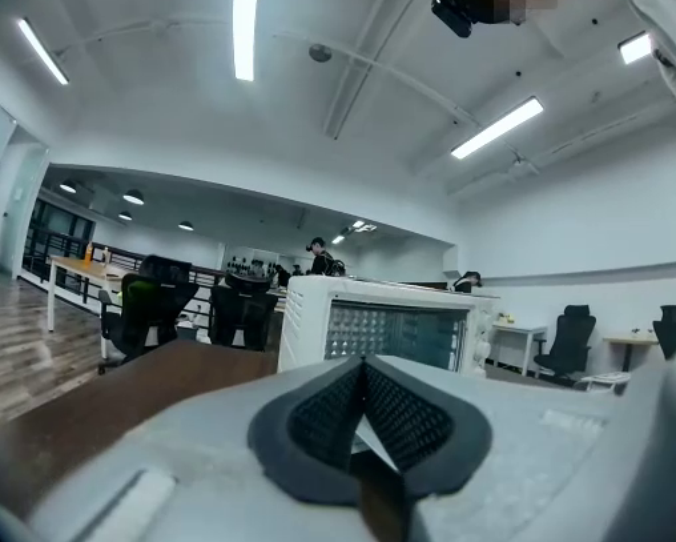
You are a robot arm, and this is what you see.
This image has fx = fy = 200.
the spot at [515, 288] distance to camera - 239 centimeters
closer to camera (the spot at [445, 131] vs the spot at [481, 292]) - the spot at [445, 131]
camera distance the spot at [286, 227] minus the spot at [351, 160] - 159 centimeters
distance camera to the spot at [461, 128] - 206 centimeters
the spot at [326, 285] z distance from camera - 25 centimeters
